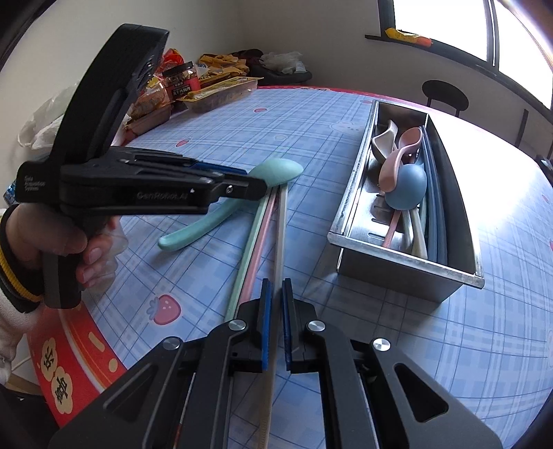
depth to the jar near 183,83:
17 in
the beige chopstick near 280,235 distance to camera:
6 in
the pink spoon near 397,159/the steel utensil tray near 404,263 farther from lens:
the pink spoon
